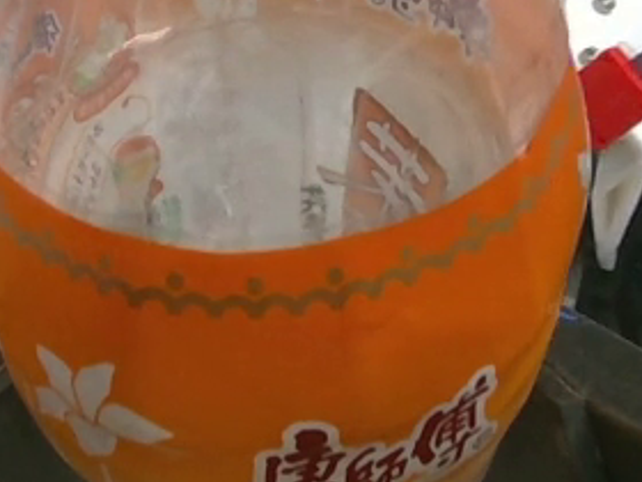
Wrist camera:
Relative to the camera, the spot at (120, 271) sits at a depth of 6 cm.
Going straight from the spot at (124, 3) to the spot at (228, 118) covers 1 cm.
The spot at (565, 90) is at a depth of 7 cm.
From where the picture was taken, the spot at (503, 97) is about 7 cm away.
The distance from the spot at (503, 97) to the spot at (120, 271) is 3 cm.
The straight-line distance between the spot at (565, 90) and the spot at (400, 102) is 2 cm.
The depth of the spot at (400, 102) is 6 cm.
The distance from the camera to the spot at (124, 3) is 6 cm.
